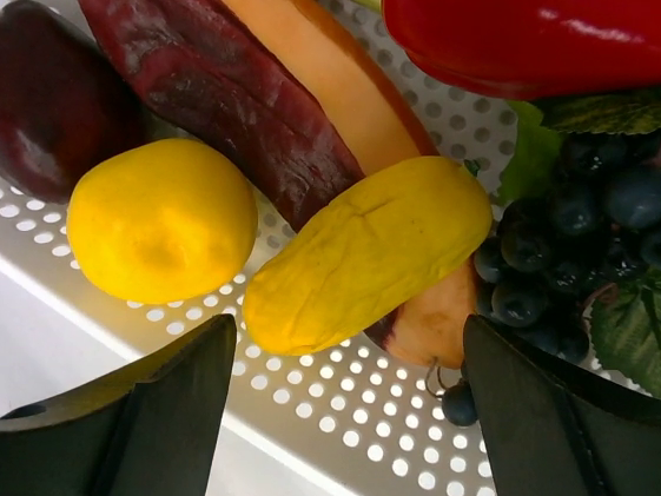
<question>Please compare point column 315, row 70 and point column 574, row 429 and say which is nearer to the camera. Answer in JSON.</question>
<answer>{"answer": "point column 574, row 429"}</answer>
<question>Report the point-to-point distance between point column 387, row 483 and point column 554, row 262. Answer in inches. Round it. Answer in JSON.</question>
<answer>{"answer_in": 4}</answer>
<question>Give me the range from the camera to point column 295, row 163. Answer in inches. Round it. Answer in JSON.</question>
<answer>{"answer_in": 8}</answer>
<question>I want to know how far point column 554, row 262 is from the camera. Answer in inches. Round it. Answer in JSON.</question>
<answer>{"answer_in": 6}</answer>
